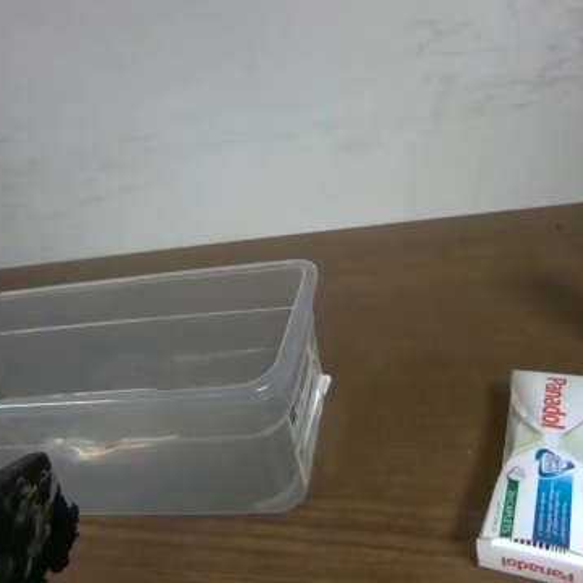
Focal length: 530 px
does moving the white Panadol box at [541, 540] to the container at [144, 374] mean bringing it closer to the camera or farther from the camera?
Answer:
farther
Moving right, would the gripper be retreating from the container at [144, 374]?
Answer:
yes
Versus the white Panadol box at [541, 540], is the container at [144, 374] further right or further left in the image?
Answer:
left
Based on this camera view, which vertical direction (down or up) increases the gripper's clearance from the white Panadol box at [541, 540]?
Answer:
up
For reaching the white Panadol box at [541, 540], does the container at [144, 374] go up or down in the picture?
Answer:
down
